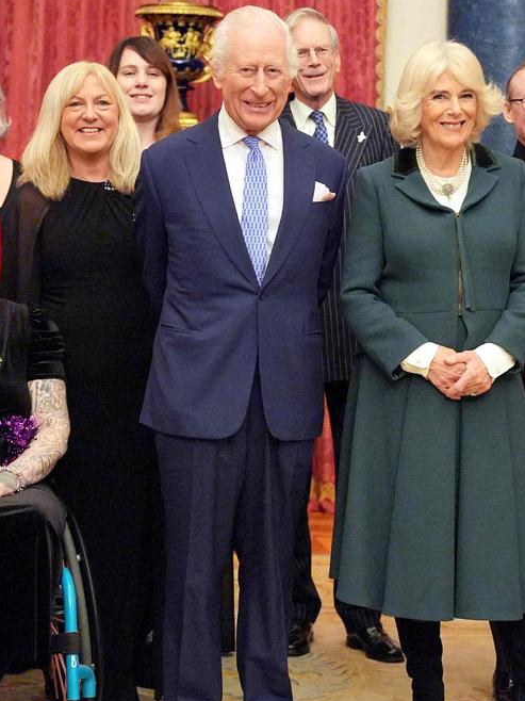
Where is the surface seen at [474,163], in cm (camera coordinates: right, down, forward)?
(49, -43, 335)

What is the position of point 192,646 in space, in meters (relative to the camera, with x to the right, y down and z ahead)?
(-0.16, 0.67, 3.28)

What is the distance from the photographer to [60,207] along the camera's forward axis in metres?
3.58

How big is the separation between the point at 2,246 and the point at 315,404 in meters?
0.90

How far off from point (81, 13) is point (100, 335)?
2998 millimetres

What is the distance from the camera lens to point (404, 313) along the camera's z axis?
3279mm

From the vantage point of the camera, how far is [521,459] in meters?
3.25

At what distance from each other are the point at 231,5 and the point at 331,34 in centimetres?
209

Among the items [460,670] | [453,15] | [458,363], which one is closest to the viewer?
[458,363]

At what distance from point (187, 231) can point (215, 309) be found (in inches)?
7.3

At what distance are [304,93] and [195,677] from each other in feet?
5.70

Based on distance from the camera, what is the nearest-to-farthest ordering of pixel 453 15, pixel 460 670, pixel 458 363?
pixel 458 363 → pixel 460 670 → pixel 453 15

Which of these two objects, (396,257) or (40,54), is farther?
(40,54)

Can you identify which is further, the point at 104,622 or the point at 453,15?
the point at 453,15

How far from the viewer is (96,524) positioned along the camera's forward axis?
142 inches

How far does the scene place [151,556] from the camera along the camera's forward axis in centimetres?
369

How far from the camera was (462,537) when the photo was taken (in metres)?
3.19

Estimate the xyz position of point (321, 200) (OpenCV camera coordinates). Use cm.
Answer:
(13, -34, 332)

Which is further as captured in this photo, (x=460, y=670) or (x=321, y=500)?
(x=321, y=500)

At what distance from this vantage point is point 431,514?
10.5 ft

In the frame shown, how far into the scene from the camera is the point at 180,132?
3.37m

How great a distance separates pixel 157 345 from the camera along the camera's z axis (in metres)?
3.32

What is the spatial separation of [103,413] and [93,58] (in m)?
3.02
